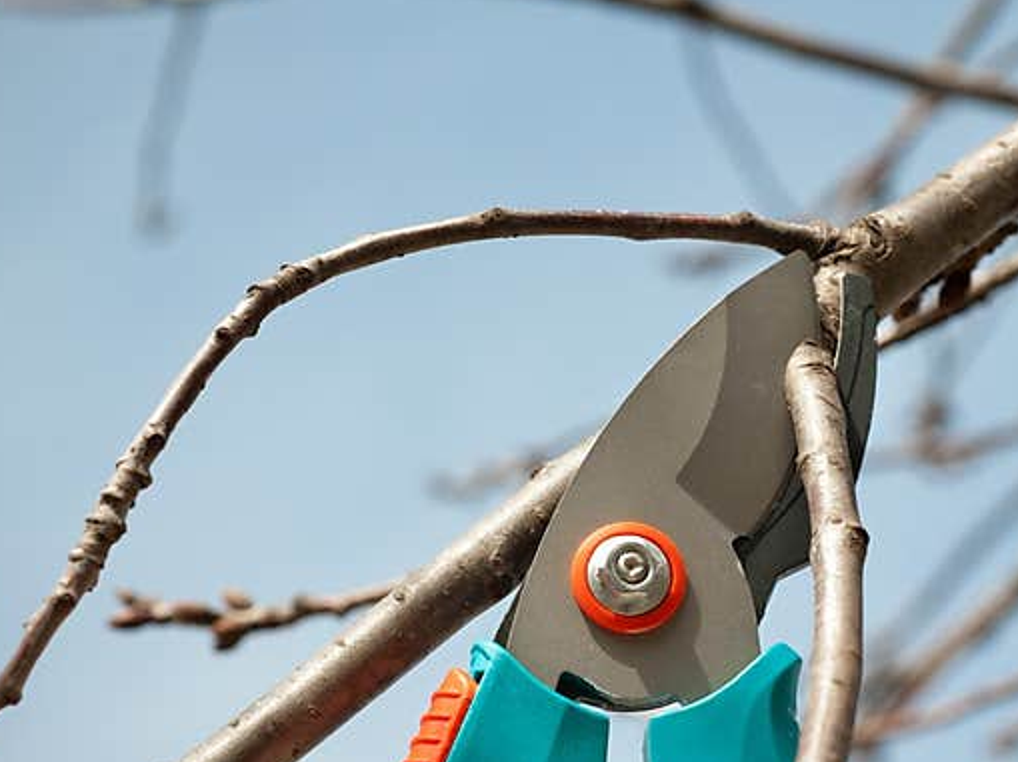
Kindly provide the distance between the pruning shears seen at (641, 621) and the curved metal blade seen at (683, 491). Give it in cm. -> Roughly 2.1 cm
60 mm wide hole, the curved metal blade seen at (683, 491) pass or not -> Yep
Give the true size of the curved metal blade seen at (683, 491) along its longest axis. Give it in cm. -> Roughly 7.1 cm
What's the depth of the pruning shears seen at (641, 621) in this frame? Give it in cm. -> Roughly 41.7 cm
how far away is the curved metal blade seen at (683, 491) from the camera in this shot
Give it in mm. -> Roughly 424 mm
